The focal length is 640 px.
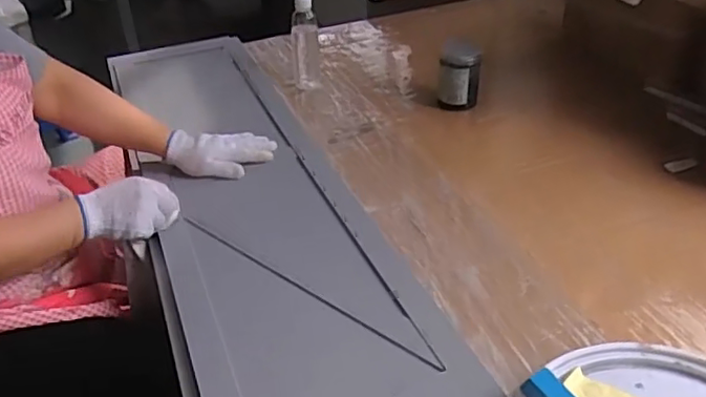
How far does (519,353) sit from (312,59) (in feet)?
2.745

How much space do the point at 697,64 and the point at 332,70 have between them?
0.737m

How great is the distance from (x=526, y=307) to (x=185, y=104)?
80.3 cm

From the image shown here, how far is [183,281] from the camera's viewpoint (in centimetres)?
84.6

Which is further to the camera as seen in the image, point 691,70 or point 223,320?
point 691,70

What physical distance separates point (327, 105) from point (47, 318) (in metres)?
0.737

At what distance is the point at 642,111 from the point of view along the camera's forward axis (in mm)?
1344

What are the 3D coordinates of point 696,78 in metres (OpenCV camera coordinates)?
(0.644, -0.225, 1.251)

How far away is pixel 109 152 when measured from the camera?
4.128ft

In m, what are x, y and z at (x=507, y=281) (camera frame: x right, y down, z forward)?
(0.205, 0.112, 0.863)

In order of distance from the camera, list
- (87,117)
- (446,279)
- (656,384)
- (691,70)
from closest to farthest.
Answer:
(656,384) → (446,279) → (87,117) → (691,70)

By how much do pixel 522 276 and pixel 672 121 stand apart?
0.591 metres

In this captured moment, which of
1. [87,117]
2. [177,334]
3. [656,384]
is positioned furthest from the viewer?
[87,117]

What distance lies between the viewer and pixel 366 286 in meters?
0.830

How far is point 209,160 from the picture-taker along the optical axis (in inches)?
41.90

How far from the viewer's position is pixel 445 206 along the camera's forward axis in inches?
39.54

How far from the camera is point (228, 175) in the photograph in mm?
1075

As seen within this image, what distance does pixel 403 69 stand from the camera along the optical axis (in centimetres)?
172.3

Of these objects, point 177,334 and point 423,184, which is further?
point 423,184

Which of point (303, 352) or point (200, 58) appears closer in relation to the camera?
point (303, 352)

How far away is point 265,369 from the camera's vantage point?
0.719m

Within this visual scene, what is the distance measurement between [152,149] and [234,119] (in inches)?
7.85

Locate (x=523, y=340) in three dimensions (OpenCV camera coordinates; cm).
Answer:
(20.5, 17.2, 77.9)
